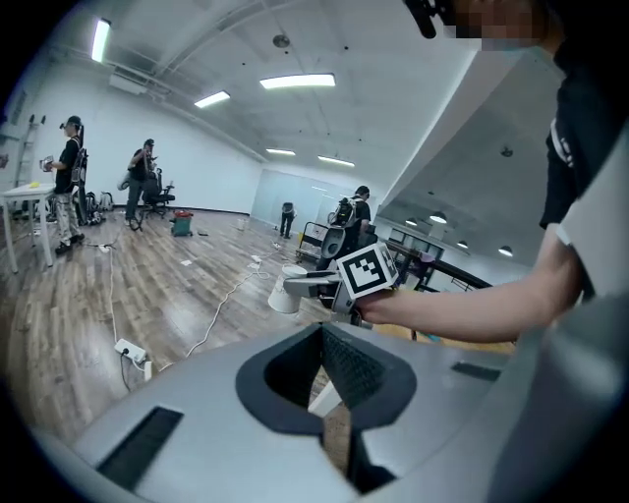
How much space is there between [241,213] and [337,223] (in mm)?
5807

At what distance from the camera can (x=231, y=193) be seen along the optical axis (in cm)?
536.9

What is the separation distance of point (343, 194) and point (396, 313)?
18.812 ft

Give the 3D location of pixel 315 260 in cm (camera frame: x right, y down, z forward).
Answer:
(-2.1, 25.5, 336.5)

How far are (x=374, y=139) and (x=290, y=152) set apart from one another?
9.399 feet

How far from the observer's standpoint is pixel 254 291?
158.7 cm

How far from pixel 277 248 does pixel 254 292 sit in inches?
75.89

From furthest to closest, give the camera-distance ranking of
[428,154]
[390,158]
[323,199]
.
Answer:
[323,199], [390,158], [428,154]

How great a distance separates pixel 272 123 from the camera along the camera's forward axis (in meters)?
3.982

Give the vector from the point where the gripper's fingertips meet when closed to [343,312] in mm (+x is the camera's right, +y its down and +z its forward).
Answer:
(36, 51, 121)

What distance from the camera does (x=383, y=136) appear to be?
10.741 ft

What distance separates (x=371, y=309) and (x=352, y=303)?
0.039 meters

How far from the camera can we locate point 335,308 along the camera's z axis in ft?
0.763

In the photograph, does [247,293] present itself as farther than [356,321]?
Yes

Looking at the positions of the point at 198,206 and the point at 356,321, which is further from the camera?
the point at 198,206

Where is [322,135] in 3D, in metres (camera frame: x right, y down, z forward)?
(0.197, -3.815, 4.201)

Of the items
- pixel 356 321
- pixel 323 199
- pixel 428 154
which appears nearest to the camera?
pixel 356 321

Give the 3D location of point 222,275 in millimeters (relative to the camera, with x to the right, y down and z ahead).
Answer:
(-1164, 321, 1639)

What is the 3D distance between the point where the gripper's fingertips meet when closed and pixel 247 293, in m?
1.656

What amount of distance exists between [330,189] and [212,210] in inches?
183.91

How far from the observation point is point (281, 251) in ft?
10.670

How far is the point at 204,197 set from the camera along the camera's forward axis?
4.416 meters

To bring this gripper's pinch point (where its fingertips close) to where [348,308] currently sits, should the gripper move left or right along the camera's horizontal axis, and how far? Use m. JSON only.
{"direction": "right", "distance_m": 0.042}

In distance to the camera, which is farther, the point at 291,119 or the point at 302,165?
the point at 302,165

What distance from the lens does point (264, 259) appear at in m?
2.534

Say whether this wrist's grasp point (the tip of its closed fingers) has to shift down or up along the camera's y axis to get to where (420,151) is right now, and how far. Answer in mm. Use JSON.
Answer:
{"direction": "up", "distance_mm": 1217}

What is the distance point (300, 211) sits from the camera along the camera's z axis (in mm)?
5909
